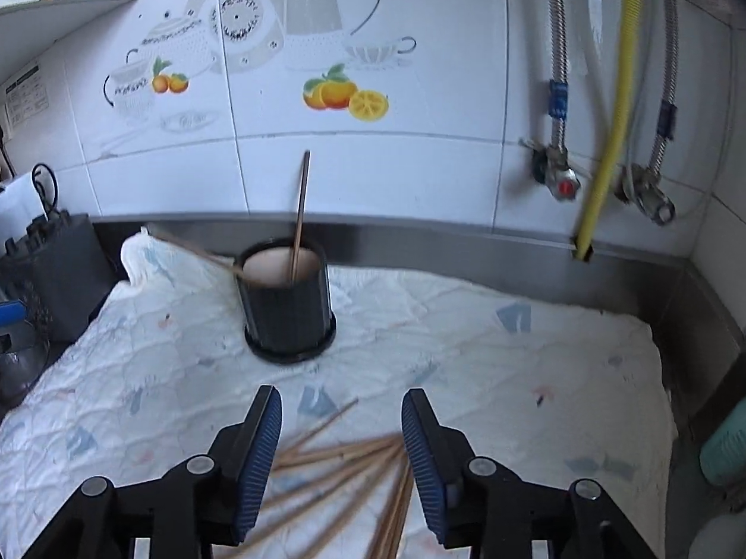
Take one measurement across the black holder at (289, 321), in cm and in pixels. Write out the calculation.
Actual size ≈ 9.5 cm
Edge pixels: (243, 309), (329, 296)
Size in pixels = √((329 - 243)² + (309 - 296)²) = 87 px
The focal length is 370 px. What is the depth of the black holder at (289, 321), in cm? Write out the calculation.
Distance from the camera = focal length × actual size / size in pixels = 370 × 9.5 / 87 = 40.4 cm
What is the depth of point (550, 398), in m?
0.336
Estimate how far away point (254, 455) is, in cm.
8.6
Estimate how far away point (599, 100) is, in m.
0.283
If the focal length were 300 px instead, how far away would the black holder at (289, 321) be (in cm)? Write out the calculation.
Distance from the camera = focal length × actual size / size in pixels = 300 × 9.5 / 87 = 32.8 cm
